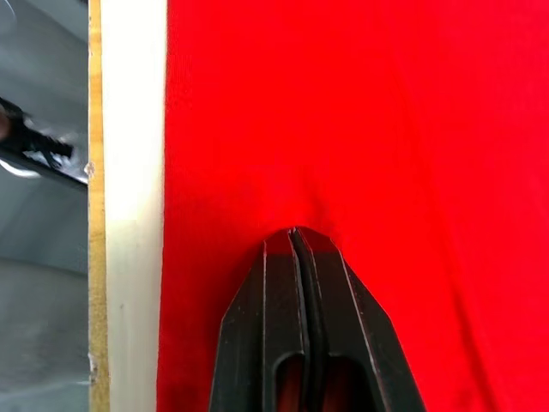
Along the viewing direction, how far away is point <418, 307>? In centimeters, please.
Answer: The depth is 9.2 centimeters.
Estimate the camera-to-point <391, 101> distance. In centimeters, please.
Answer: 10.6 centimeters, roughly.
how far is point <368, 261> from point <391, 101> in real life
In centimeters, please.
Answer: I'd say 5.1 centimeters.
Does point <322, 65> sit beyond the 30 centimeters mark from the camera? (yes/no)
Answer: No
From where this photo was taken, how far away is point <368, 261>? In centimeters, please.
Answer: The camera is 9.5 centimeters from point <368, 261>.
